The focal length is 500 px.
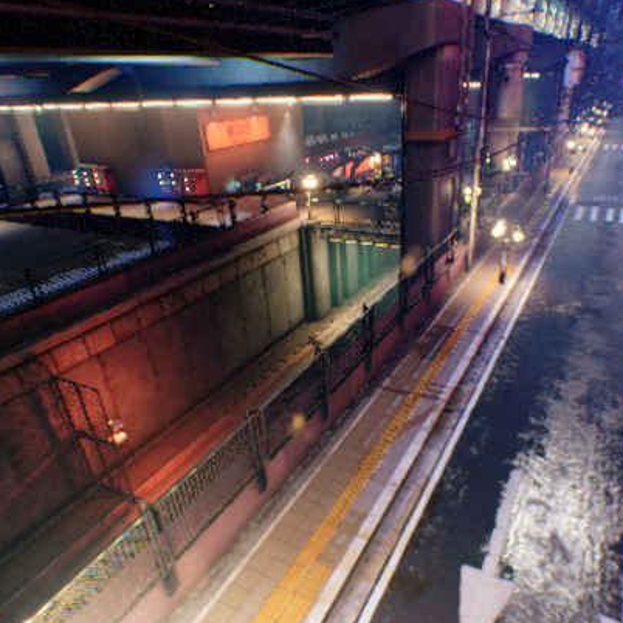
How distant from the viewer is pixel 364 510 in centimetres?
892

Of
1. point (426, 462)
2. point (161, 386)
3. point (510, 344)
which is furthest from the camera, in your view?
point (161, 386)

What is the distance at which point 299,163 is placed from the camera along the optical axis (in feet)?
140

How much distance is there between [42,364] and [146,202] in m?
14.0

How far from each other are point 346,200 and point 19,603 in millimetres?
26222

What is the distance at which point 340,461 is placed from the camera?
1024 centimetres

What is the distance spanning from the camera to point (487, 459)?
1016 centimetres

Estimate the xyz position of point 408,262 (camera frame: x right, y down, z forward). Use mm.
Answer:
(4363, -2098, 22073)

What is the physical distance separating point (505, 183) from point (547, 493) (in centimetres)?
2548

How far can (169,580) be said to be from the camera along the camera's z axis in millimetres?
7109

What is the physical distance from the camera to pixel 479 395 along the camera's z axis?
40.4 feet

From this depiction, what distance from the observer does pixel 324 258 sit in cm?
3006

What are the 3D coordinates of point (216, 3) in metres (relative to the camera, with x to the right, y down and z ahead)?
(-2.41, -7.92, 13.88)

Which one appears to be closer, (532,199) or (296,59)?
(296,59)

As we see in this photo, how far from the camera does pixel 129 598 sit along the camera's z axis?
634cm

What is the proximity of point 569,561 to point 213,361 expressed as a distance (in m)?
18.5

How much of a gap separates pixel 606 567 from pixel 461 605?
2594 millimetres

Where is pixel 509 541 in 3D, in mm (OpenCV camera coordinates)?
(3498, 4074, 8211)

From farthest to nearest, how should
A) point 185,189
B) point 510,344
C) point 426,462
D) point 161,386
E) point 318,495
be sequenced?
point 185,189, point 161,386, point 510,344, point 426,462, point 318,495

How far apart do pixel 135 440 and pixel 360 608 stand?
15.2 meters

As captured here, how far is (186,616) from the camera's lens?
24.0 feet

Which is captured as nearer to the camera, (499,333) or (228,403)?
(499,333)

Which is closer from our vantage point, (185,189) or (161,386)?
(161,386)
